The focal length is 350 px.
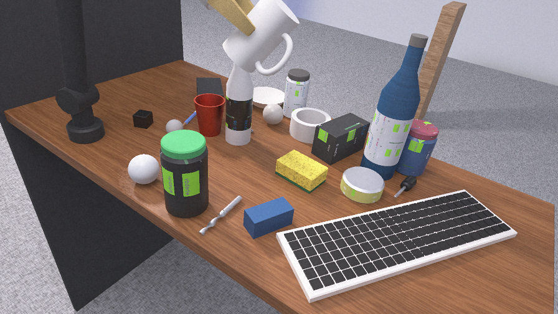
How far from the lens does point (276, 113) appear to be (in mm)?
886

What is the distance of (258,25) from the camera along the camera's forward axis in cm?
52.1

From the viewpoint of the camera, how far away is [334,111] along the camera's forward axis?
9.535ft

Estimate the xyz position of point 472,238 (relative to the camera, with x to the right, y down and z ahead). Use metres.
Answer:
(0.342, 0.145, 0.620)

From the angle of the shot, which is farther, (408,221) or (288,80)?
(288,80)

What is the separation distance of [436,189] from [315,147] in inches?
10.95

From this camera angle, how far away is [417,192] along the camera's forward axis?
744 millimetres

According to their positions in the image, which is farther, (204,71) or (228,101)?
(204,71)

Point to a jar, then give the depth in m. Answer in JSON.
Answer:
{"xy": [296, 91], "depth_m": 0.901}

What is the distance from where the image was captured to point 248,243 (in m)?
0.581

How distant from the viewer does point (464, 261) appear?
0.597m

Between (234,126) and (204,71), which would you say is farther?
(204,71)

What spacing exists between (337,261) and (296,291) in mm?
81

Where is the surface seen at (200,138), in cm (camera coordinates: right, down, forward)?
(-12.8, -3.0, 56.8)

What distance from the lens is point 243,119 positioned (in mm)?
786

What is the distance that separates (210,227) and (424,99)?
8.046ft

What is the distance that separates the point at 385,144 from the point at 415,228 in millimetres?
177

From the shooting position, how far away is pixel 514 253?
0.624m
